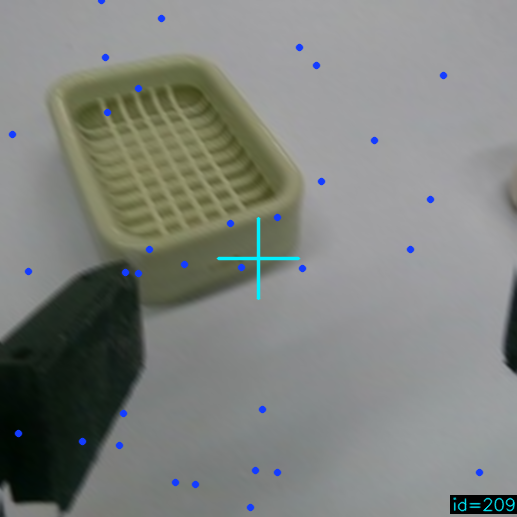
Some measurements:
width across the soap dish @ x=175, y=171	83 millimeters.
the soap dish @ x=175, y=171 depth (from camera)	210 millimeters.
